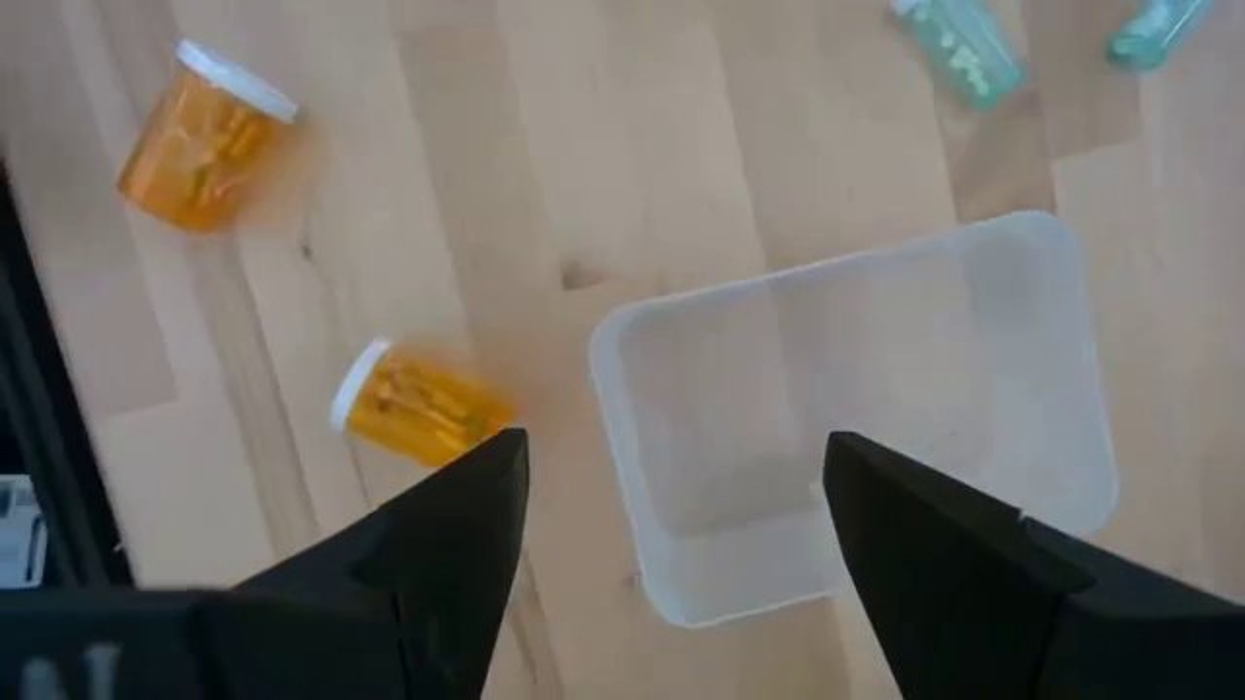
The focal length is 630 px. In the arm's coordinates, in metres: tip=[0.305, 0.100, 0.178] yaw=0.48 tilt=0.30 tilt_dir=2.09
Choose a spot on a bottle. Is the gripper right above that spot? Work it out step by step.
Bottle: at (1152, 35)
Where the gripper would land: (648, 365)
Gap right in the picture: about 0.220 m
Gap up in the picture: about 0.146 m
Picture right, in the arm's axes = (cos(yaw), sin(yaw)) = (cos(0.48), sin(0.48)) = (0.887, 0.462)
Picture up, in the arm's axes = (-sin(yaw), cos(yaw)) = (-0.462, 0.887)
Move = gap right * picture right + gap up * picture up = 0.220 * (0.887, 0.462) + 0.146 * (-0.462, 0.887) = (0.128, 0.231) m
New position = tip + move = (0.305, 0.100) + (0.128, 0.231) = (0.433, 0.331) m
Length of the move = sqrt(0.128^2 + 0.231^2) = 0.264 m
Lined up (within 0.02 m)? 0.264 >= 0.02, so no
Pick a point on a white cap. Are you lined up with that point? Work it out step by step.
White cap: at (205, 61)
Where the gripper would land: (648, 365)
Gap right in the picture: about -0.171 m
Gap up in the picture: about 0.120 m
Picture right, in the arm's axes = (cos(yaw), sin(yaw)) = (cos(0.48), sin(0.48)) = (0.887, 0.462)
Picture up, in the arm's axes = (-sin(yaw), cos(yaw)) = (-0.462, 0.887)
Move = gap right * picture right + gap up * picture up = -0.171 * (0.887, 0.462) + 0.120 * (-0.462, 0.887) = (-0.207, 0.027) m
New position = tip + move = (0.305, 0.100) + (-0.207, 0.027) = (0.098, 0.127) m
Length of the move = sqrt((-0.207)^2 + 0.027^2) = 0.209 m
Lined up (within 0.02 m)? 0.209 >= 0.02, so no
